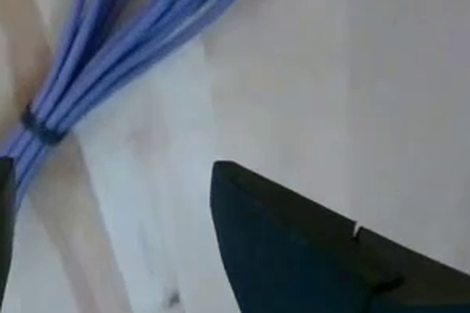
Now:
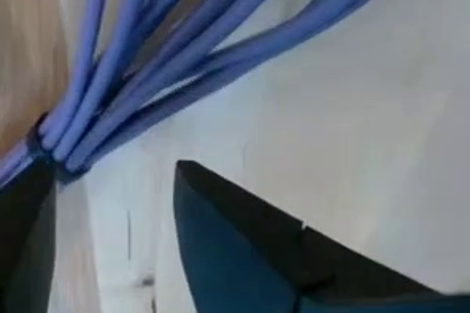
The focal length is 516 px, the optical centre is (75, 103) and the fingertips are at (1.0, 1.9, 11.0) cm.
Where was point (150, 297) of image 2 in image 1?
out of view
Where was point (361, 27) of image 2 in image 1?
[255, 30]
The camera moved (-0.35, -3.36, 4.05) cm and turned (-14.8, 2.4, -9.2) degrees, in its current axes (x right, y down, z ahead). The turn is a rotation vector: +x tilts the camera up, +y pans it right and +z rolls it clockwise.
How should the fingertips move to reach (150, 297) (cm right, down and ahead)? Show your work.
Same point in image 1: out of view, so can't triangulate
Depth by eye ≈ 18.1 cm
Right of the camera = (x - centre x) * depth / focal length = (150 - 75) * 18.1 / 516 = 2.6 cm
Down from the camera = (y - centre y) * depth / focal length = (297 - 103) * 18.1 / 516 = 6.8 cm
Offset = (right, down, depth) - fingertips = (2.6, 6.8, 18.1) - (1.0, 1.9, 11.0) = (1.6, 4.9, 7.1) cm
Would the fingertips close on that exact spot? no
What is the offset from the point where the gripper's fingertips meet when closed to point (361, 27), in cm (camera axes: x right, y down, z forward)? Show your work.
Same point in image 1: (255, 30)
Lens distortion: small
Without the rotation = (255, 30) rotated by (14.8, -2.4, 9.2) degrees = (263, -81)
Parallax in y = -81 - 27 = -108 px
Pixels from centre = -81 - 103 = -184 px
Depth = (focal length * move down - pixels from centre * move ahead) / parallax = (516 * (-3.36) - (-184) * 4.05) / (-108) = (-1733.76 - (-745.2)) / (-108) = -988.56 / (-108) = 9.2 cm
Right of the camera = (x - centre x) * depth / focal length = (361 - 75) * 9.2 / 516 = 5.1 cm
Down from the camera = (y - centre y) * depth / focal length = (27 - 103) * 9.2 / 516 = -1.4 cm
Offset = (right, down, depth) - fingertips = (5.1, -1.4, 9.2) - (1.0, 1.9, 11.0) = (4.1, -3.3, -1.8) cm
Would the fingertips close on that exact spot? no
